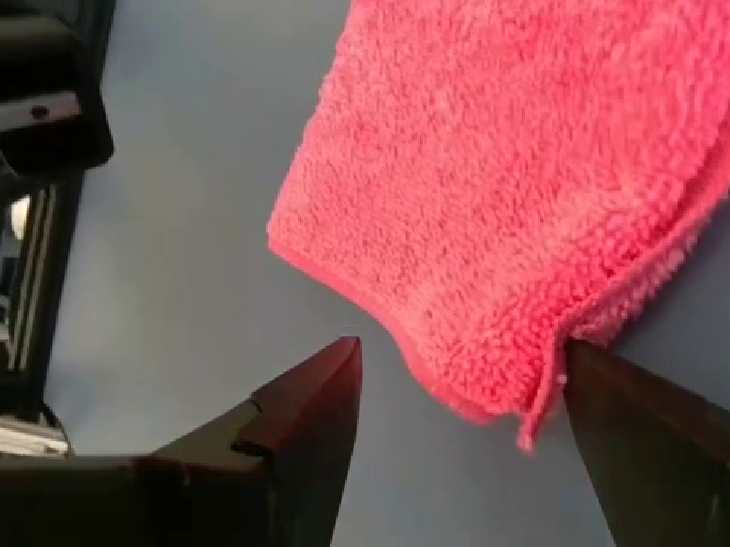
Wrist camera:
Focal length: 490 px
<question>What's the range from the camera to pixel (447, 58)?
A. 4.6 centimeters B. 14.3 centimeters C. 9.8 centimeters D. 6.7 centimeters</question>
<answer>B</answer>
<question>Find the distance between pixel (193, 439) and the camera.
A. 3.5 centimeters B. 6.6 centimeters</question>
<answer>B</answer>
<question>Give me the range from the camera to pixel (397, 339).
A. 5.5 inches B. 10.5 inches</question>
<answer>A</answer>
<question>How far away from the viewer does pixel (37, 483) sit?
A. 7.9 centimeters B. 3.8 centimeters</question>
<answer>B</answer>
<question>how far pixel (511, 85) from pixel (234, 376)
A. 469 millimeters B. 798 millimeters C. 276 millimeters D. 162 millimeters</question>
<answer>D</answer>
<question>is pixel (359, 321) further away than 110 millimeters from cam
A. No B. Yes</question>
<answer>B</answer>
